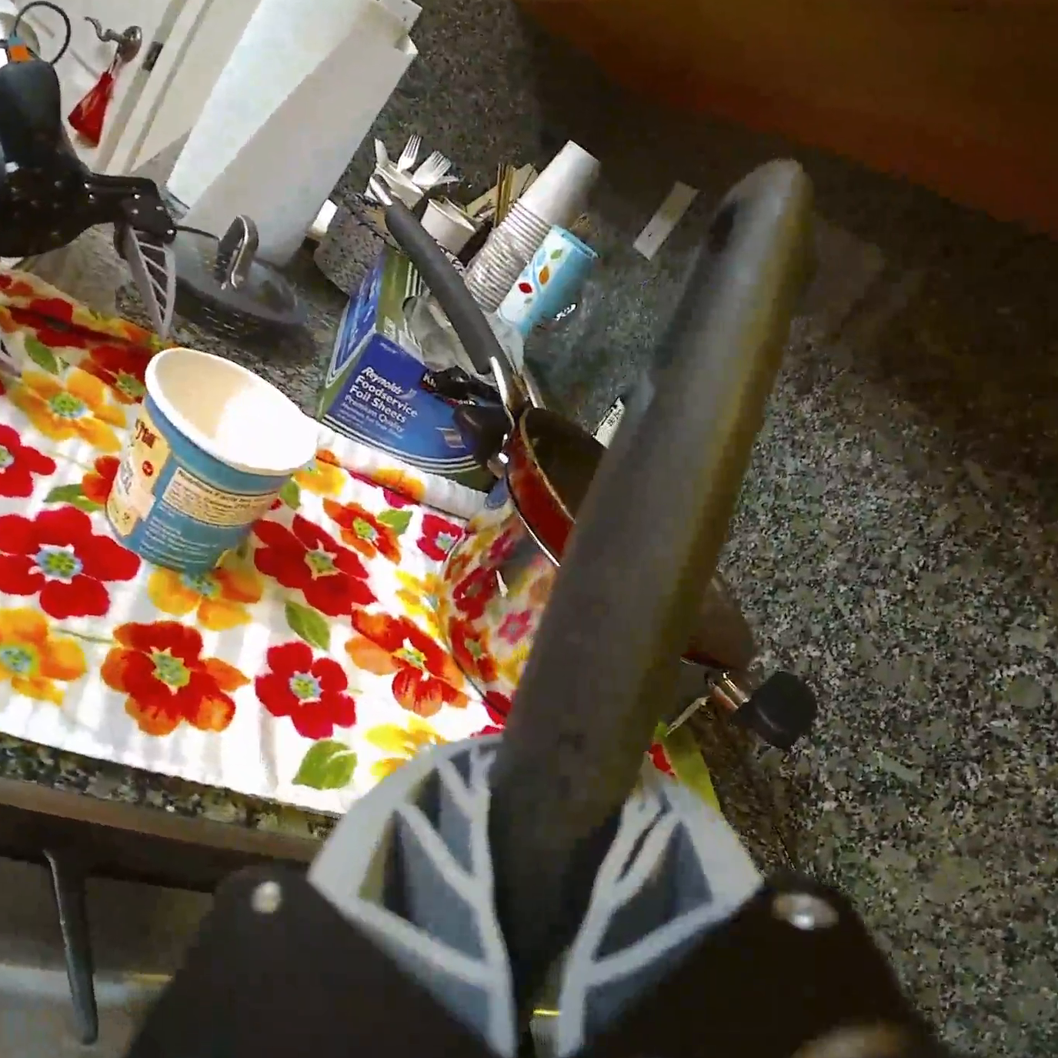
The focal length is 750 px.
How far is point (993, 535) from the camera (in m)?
0.49
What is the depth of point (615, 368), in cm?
99.1
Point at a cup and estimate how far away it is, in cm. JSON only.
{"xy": [225, 472], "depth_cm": 33.8}
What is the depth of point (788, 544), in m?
0.64
